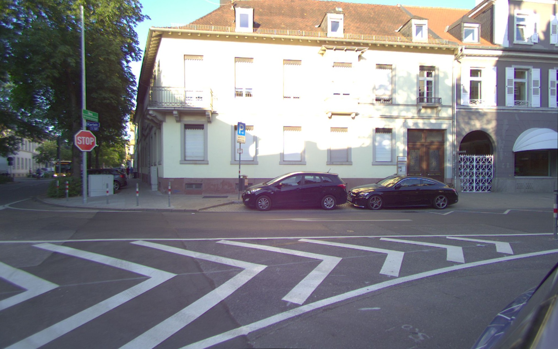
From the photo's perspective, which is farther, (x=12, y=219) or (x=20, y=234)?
(x=12, y=219)

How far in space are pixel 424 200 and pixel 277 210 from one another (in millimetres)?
6144

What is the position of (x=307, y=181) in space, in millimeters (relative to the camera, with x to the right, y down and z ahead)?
(1338, 397, 11867)

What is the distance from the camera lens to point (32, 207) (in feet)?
38.8

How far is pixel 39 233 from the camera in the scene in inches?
265

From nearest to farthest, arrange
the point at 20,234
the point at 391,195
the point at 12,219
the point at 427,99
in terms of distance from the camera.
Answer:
the point at 20,234 → the point at 12,219 → the point at 391,195 → the point at 427,99

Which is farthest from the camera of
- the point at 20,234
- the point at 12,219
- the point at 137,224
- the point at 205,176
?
the point at 205,176

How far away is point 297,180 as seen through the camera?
12.9 m

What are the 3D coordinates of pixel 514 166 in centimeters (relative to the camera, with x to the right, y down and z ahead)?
(1447, -29, 1744)

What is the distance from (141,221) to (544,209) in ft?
48.0

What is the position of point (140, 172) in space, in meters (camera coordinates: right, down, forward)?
(-17.16, 0.11, 36.74)

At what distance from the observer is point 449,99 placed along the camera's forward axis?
17.0 m

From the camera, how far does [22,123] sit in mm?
33485

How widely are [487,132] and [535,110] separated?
10.3ft

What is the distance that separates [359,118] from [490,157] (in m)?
8.62

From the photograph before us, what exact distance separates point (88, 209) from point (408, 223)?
38.1 feet

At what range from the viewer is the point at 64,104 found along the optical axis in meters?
16.2

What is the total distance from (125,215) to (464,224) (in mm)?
10584

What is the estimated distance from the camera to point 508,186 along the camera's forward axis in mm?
17417

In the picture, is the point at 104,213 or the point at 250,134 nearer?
the point at 104,213

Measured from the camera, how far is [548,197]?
1439 centimetres

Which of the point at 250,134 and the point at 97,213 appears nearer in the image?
the point at 97,213

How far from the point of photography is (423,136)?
17.1 metres
